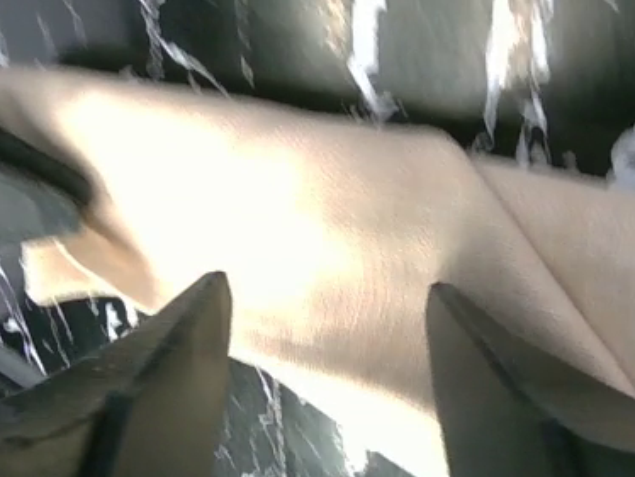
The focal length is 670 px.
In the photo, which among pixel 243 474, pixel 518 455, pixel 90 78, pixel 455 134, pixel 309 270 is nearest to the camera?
pixel 518 455

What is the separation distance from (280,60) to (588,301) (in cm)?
10.2

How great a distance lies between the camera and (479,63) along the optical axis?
0.148m

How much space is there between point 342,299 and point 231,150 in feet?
0.169

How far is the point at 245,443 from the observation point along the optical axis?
0.289 meters

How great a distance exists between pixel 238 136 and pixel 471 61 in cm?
6.7

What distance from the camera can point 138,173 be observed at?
21.2 centimetres

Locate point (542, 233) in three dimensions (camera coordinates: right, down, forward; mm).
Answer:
(49, -1, 143)

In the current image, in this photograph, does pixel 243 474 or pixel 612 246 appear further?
pixel 243 474

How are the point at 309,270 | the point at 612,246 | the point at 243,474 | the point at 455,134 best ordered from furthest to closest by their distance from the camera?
1. the point at 243,474
2. the point at 309,270
3. the point at 455,134
4. the point at 612,246

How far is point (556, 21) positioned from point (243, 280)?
0.112 m

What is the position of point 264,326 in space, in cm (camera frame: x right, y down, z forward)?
(-1.5, 2.5, 19.5)

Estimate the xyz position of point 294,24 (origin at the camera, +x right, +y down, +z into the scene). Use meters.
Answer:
(-0.006, -0.057, 0.175)

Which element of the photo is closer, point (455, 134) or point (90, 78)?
point (455, 134)

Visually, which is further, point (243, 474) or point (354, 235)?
point (243, 474)

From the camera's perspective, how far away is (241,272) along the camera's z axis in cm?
19.7

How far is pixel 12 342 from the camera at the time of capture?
16.43 inches

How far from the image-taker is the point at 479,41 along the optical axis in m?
0.145

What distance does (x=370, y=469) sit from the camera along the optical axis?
24.0 centimetres

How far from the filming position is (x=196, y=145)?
0.193m

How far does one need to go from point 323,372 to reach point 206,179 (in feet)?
0.212

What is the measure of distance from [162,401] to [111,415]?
18 millimetres

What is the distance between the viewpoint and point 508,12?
138 mm
